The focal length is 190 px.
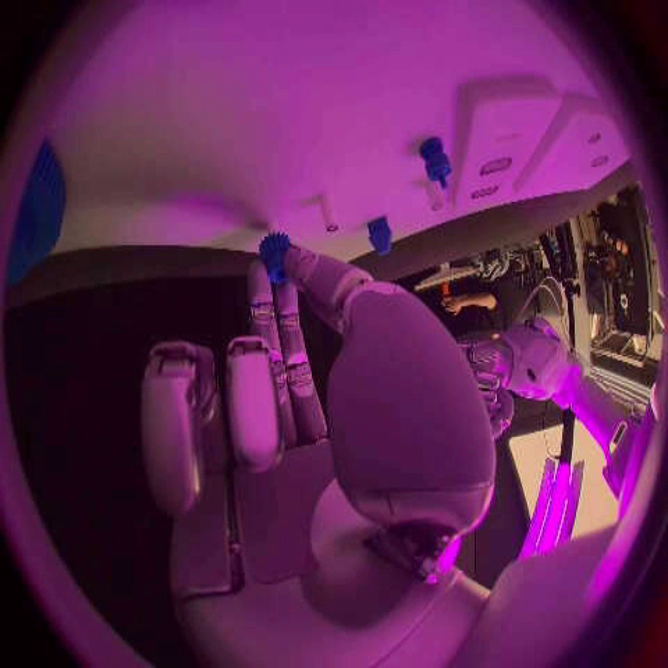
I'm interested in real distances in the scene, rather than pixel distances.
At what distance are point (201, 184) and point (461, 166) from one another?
5.66 inches

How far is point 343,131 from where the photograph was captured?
63 mm

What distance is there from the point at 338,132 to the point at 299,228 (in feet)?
0.26

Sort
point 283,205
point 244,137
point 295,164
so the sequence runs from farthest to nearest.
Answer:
1. point 283,205
2. point 295,164
3. point 244,137

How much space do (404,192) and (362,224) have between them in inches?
1.95

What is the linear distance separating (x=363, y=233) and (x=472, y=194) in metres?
0.11

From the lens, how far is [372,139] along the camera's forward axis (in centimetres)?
6.9

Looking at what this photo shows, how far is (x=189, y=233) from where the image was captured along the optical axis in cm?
9.0

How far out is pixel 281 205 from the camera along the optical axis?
10.3 cm

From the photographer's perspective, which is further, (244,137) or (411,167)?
(411,167)

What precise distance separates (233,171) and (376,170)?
7.7cm

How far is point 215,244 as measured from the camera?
0.377 ft

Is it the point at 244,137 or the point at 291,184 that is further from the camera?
the point at 291,184

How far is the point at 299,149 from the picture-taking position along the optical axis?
6.7 centimetres

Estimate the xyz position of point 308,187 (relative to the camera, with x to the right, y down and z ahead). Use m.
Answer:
(-0.012, -0.067, 0.094)

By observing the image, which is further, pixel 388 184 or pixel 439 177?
pixel 388 184

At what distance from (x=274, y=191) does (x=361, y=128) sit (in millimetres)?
52

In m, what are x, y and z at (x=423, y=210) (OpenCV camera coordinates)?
(0.090, -0.094, 0.151)

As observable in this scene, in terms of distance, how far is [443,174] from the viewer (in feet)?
0.25

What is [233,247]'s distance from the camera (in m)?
0.13

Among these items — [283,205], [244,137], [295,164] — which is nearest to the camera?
[244,137]

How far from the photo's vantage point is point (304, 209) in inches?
4.52

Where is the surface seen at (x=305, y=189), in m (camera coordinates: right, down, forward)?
(-0.013, -0.067, 0.096)
